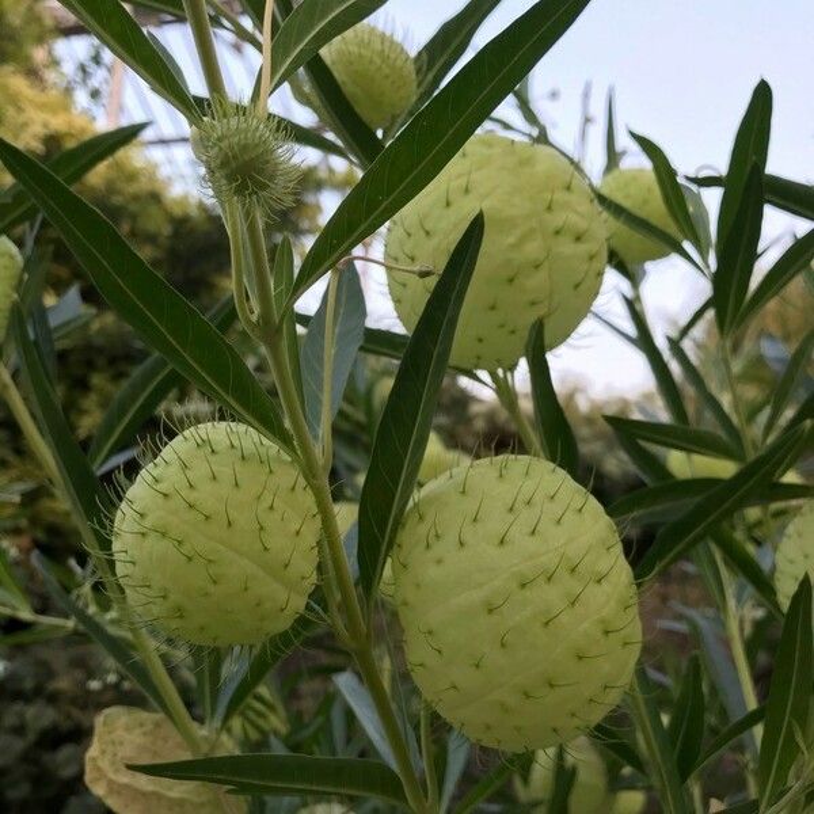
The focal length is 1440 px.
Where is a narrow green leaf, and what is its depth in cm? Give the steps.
Position in the image: (413, 411)
Opposite edges: (364, 590), (480, 213)
Apparent size = √((480 - 364)² + (590 - 213)²) = 394 px
Real size ≈ 9.5 cm
Depth = focal length × real size / apparent size = 1440 × 9.5 / 394 = 34.7 cm
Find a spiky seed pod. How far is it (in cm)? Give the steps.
Position in the image: (516, 603)
Opposite edges: (478, 461), (551, 744)
Apparent size = √((551 - 478)² + (744 - 461)²) = 292 px
Real size ≈ 6.6 cm
Depth = focal length × real size / apparent size = 1440 × 6.6 / 292 = 32.5 cm
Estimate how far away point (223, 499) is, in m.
0.326
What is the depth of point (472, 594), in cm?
32.1
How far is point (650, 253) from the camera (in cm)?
50.4
